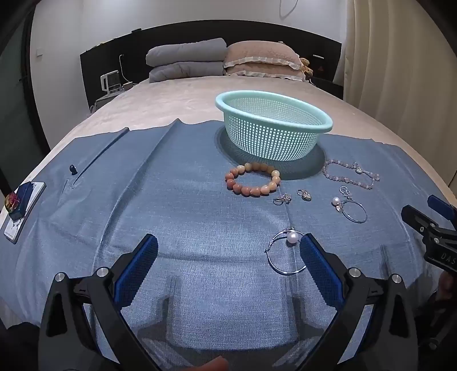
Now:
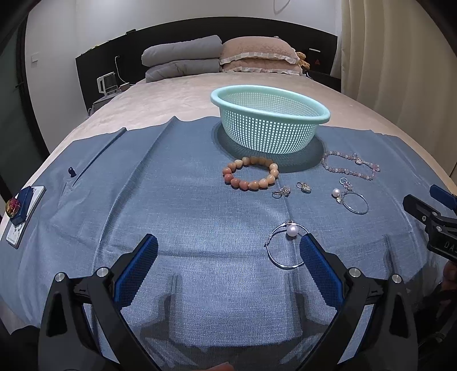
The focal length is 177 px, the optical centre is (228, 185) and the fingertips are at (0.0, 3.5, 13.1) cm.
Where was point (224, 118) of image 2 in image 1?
[228, 123]
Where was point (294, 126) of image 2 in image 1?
[297, 134]
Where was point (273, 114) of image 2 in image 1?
[277, 121]
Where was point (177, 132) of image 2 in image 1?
[181, 135]
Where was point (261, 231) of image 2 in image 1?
[262, 237]
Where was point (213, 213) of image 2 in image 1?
[215, 218]
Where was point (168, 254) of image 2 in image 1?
[170, 257]
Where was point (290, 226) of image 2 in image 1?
[290, 233]
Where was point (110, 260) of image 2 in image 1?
[111, 260]
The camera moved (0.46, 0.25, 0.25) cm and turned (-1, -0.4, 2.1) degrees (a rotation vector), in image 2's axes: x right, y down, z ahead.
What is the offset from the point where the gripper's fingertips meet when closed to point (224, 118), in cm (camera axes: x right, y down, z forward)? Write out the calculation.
Match in image 1: (228, 123)
Lens distortion: small
Without the rotation = (228, 123) rotated by (1, 0.4, -2.1) degrees = (227, 120)
Shift in x = 227 − 224 = 3 px, too small to triangulate
Depth ≈ 25.7 cm
Right of the camera ≈ -0.5 cm
Down from the camera ≈ -10.4 cm
From the fingertips = (right, down, depth) − fingertips = (-0.5, -10.4, 25.7) − (0.0, 3.5, 13.1) = (-0.5, -13.9, 12.6) cm
Between the fingers? no
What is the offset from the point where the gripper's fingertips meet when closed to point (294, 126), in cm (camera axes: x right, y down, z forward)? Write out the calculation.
Match in image 1: (297, 134)
Lens distortion: small
Without the rotation = (297, 134) rotated by (1, 0.4, -2.1) degrees = (297, 128)
Shift in x = 297 − 294 = 3 px, too small to triangulate
Depth ≈ 20.5 cm
Right of the camera ≈ 8.5 cm
Down from the camera ≈ -7.6 cm
From the fingertips = (right, down, depth) − fingertips = (8.5, -7.6, 20.5) − (0.0, 3.5, 13.1) = (8.5, -11.1, 7.4) cm
Between the fingers? no
